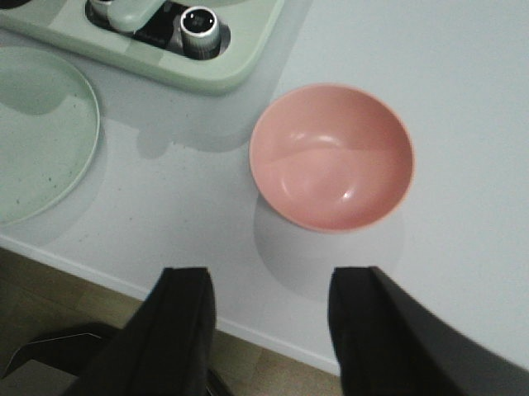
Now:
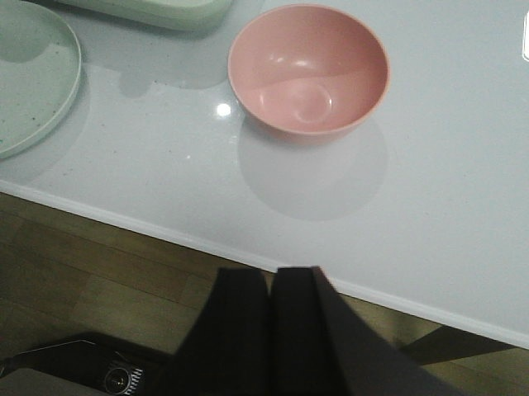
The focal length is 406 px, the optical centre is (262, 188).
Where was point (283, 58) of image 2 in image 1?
[305, 135]
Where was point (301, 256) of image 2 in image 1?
[310, 344]
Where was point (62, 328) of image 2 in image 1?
[69, 316]
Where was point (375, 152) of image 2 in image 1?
[392, 235]
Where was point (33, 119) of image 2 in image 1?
[49, 179]
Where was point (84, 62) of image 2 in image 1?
[102, 117]
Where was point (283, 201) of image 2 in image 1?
[296, 284]
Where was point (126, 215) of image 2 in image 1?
[139, 289]
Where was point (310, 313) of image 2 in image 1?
on the gripper
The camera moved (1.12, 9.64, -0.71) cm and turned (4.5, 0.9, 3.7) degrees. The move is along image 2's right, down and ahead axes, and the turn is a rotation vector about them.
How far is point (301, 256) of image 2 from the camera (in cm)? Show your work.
In image 1: (310, 344)
Lens distortion: small
Without the rotation = (310, 344) rotated by (-4.5, -0.9, -3.7) degrees = (316, 378)
Parallax in y = 378 - 256 = 122 px
Pixels from centre = 378 - 188 = 190 px
Depth = (focal length * move down - pixels from centre * move ahead) / parallax = (406 * 9.64 - 190 * (-0.71)) / 122 = (3913.84 - (-134.9)) / 122 = 4048.74 / 122 = 33.2 cm
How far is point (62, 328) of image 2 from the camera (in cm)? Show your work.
In image 1: (69, 316)
Lens distortion: small
Without the rotation = (69, 316) rotated by (-4.5, -0.9, -3.7) degrees = (65, 366)
Parallax in y = 366 - 328 = 38 px
Pixels from centre = 366 - 188 = 178 px
Depth = (focal length * move down - pixels from centre * move ahead) / parallax = (406 * 9.64 - 178 * (-0.71)) / 38 = (3913.84 - (-126.38)) / 38 = 4040.22 / 38 = 106.3 cm
